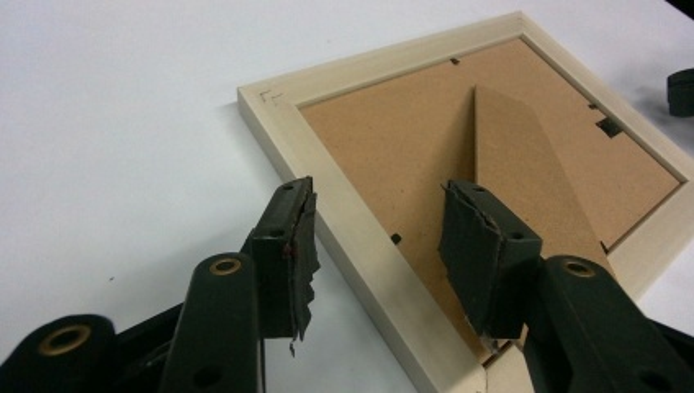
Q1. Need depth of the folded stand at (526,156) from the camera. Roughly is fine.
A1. 0.18 m.

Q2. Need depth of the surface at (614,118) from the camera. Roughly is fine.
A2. 0.25 m.

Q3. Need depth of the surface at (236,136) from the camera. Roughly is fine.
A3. 0.20 m.

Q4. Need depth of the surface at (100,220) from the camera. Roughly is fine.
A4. 0.16 m.

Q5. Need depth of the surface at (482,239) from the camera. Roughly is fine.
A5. 0.08 m.

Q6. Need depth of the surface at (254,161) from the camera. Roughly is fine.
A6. 0.19 m.

